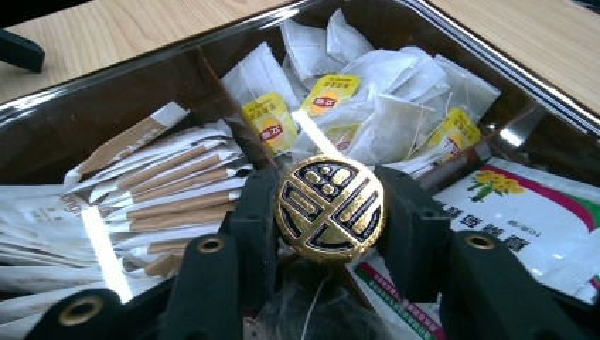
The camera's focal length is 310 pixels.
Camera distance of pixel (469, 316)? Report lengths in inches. about 2.5 in
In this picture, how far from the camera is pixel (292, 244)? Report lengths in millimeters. about 84 mm
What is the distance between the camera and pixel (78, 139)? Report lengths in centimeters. about 16.7 cm
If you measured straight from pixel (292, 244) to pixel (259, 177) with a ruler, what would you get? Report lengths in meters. about 0.023 m
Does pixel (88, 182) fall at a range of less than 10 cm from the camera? no
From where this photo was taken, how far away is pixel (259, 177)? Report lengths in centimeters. about 9.5 cm
